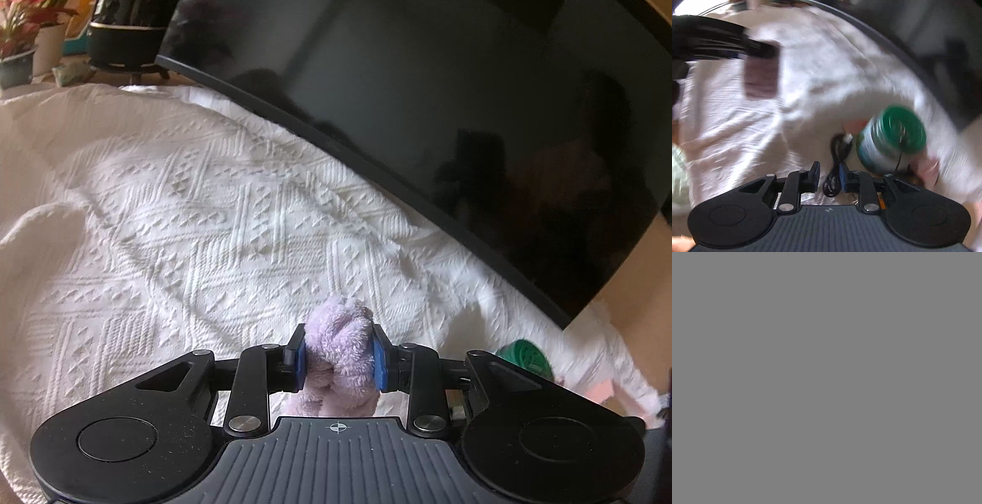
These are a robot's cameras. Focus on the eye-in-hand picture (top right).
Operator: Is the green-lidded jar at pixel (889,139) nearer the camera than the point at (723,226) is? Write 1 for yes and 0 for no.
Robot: 0
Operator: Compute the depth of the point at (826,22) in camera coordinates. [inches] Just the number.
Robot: 12.3
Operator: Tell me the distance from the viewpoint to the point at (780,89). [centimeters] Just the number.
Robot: 25.0
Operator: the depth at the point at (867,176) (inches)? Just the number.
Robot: 3.5
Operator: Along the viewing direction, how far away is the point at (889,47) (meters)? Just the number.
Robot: 0.232
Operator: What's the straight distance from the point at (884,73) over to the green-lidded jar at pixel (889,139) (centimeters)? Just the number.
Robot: 19.2
